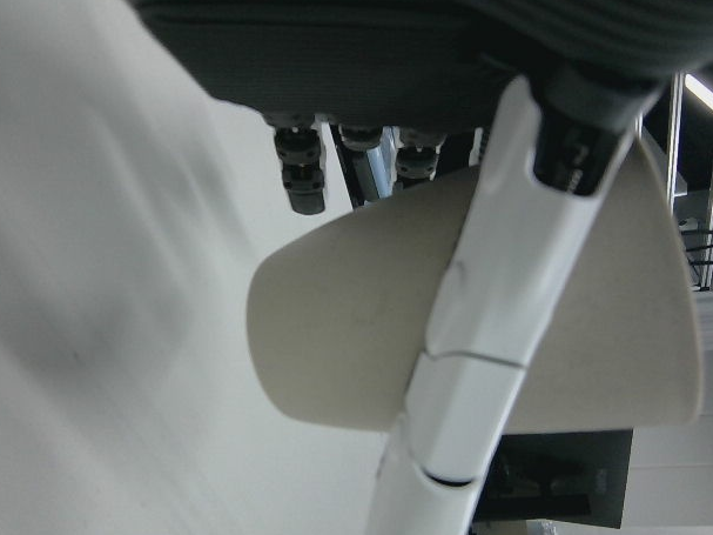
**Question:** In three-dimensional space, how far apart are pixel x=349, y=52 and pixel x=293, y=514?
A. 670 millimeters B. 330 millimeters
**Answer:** B

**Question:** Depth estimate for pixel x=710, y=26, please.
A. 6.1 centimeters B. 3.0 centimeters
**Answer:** A

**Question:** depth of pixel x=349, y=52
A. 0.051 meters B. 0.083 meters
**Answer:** B

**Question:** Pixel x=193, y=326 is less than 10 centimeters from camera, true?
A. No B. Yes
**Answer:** A

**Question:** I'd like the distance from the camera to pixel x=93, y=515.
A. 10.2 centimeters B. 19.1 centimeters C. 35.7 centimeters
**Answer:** B

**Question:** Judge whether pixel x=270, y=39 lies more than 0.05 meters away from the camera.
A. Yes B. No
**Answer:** A

